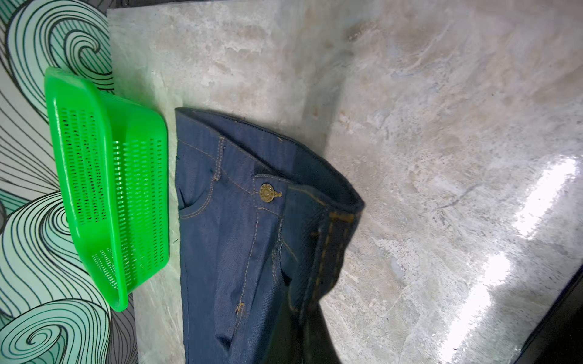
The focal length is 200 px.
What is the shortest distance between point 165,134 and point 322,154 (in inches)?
11.51

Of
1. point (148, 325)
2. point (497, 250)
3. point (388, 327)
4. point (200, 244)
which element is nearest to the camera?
point (497, 250)

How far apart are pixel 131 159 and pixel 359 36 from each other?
1.118 ft

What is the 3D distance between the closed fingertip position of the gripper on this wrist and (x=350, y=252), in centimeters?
13.1

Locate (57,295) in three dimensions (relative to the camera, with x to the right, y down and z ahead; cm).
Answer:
(-58.9, 26.6, 49.9)

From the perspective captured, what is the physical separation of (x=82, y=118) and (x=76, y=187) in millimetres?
139

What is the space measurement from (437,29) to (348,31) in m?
0.068

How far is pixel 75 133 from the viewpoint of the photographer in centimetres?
40.5

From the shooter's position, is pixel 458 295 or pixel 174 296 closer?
pixel 458 295

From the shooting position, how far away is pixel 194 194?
1.110 feet

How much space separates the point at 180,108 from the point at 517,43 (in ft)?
1.228

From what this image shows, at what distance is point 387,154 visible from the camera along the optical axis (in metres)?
0.177

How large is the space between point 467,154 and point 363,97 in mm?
89

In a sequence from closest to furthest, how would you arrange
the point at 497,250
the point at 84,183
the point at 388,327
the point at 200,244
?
1. the point at 497,250
2. the point at 388,327
3. the point at 200,244
4. the point at 84,183

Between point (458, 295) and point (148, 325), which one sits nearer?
point (458, 295)

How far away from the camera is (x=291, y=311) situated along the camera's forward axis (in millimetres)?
76

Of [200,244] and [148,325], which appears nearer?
[200,244]

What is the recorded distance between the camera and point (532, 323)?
0.479 ft

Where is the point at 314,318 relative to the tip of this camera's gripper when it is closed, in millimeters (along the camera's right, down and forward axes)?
(6, -4, -21)

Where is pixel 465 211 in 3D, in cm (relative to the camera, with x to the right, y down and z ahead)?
(12.6, 2.3, 15.5)

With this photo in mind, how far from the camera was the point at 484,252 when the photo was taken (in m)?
0.153

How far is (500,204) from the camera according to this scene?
14.4 cm

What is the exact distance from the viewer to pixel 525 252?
0.141m

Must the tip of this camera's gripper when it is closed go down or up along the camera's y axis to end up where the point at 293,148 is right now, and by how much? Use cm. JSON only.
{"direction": "up", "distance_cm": 8.1}

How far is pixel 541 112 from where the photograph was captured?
127 millimetres

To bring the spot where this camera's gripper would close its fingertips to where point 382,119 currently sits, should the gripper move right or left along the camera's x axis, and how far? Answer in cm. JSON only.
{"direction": "right", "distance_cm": 7.2}

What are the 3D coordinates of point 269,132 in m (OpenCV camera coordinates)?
(-0.034, -0.050, 0.237)
